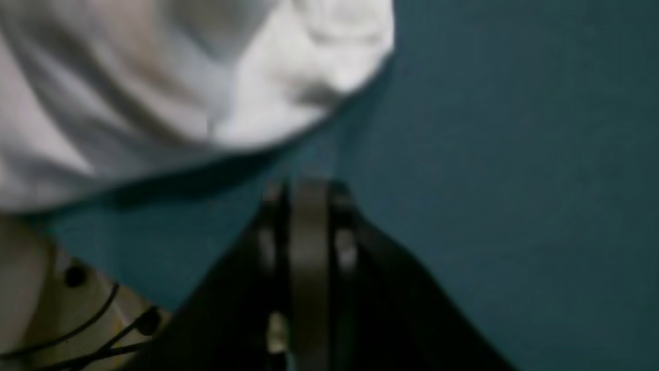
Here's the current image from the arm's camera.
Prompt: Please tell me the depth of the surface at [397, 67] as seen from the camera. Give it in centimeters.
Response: 14.6

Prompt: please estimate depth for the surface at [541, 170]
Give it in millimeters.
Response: 124

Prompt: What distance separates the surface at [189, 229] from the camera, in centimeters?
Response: 18.4

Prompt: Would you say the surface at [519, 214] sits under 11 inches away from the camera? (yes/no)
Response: yes

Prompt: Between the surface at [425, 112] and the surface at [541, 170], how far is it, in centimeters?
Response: 3.5

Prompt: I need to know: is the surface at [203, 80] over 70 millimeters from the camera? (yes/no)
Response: yes

